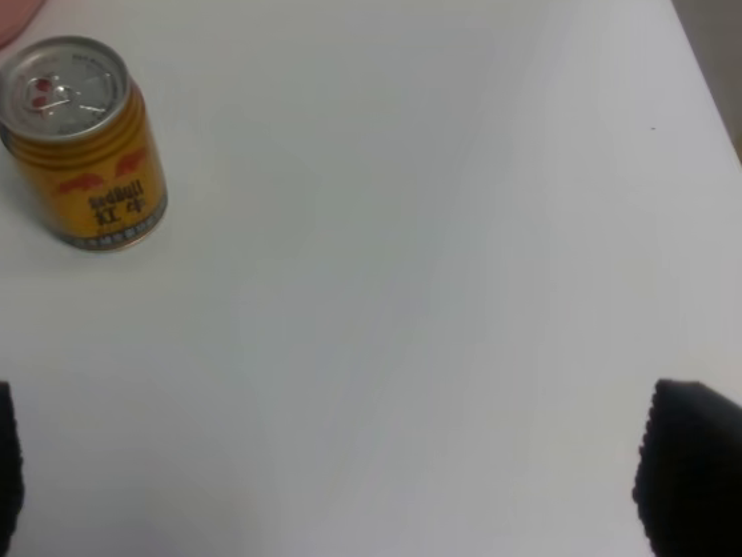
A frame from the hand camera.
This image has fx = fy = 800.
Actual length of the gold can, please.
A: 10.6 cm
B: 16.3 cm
A
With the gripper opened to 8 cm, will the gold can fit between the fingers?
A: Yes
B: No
A
